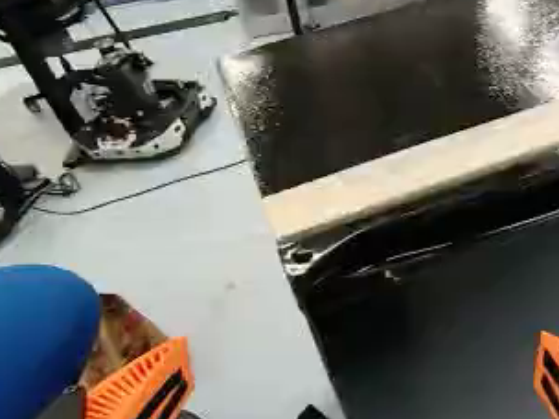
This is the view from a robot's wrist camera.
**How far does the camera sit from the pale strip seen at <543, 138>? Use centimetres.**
27.8

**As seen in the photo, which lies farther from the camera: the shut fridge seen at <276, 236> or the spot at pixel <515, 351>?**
no shut fridge in this image

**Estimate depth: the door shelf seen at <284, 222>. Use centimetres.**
not found

